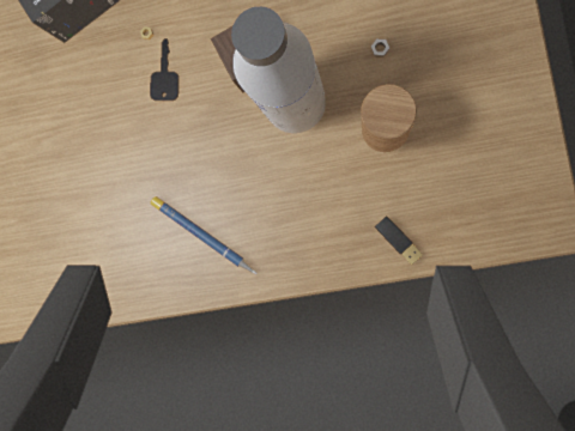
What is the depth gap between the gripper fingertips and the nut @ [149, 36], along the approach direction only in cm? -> Approximately 39.0cm.
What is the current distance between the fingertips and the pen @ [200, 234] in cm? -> Approximately 34.4cm.
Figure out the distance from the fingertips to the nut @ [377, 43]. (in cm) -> Approximately 37.2cm.
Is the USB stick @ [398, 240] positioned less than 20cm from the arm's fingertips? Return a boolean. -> False
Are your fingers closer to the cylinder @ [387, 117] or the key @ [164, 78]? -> The cylinder.
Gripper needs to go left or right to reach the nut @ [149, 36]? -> Left.
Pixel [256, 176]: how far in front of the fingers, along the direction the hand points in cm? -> Approximately 30.8cm.
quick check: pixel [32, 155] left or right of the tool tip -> Left.
